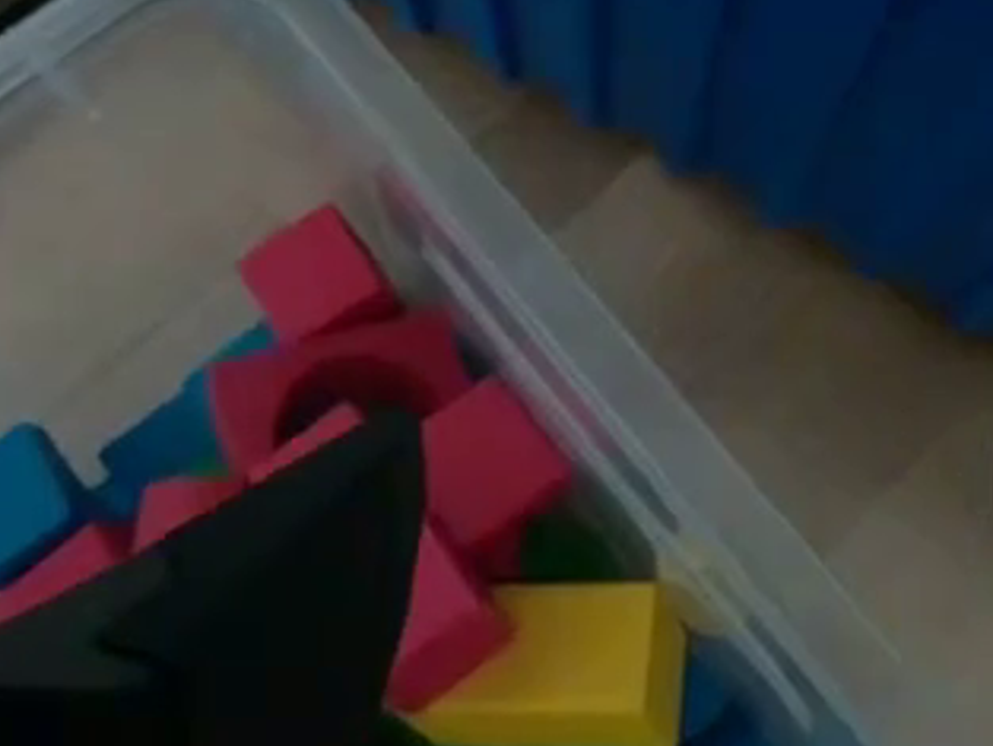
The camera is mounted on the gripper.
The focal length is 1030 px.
Between the yellow brick @ 575,690 and the red plastic block @ 315,277, the one that comes first in depth is the yellow brick.
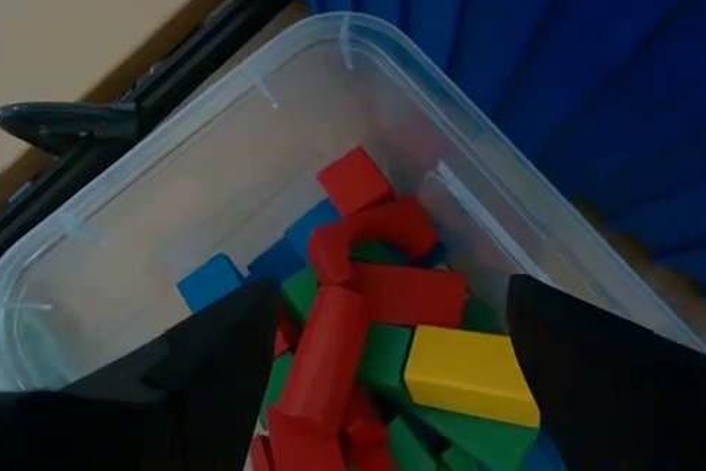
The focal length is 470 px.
Between the long red block @ 321,376 and the red plastic block @ 354,181, the one that comes first in depth is the long red block.
